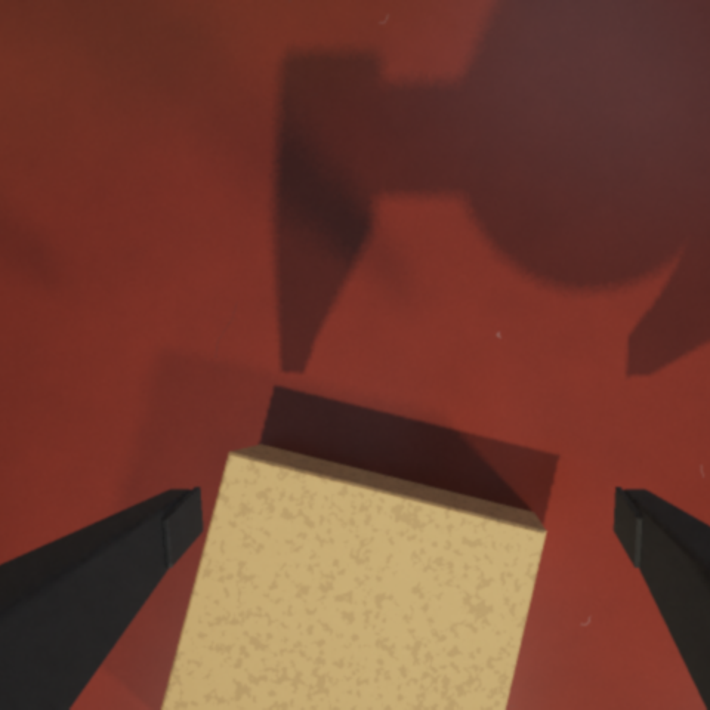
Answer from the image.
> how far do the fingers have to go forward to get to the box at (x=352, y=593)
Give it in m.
Estimated 0.02 metres.
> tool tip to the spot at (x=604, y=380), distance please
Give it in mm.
I'd put it at 93 millimetres.
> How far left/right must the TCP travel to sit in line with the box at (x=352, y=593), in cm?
From here, 2 centimetres left.
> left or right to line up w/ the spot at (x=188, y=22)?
Left, that's it.
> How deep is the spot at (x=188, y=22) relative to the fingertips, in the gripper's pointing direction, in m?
The spot at (x=188, y=22) is 0.10 metres ahead.
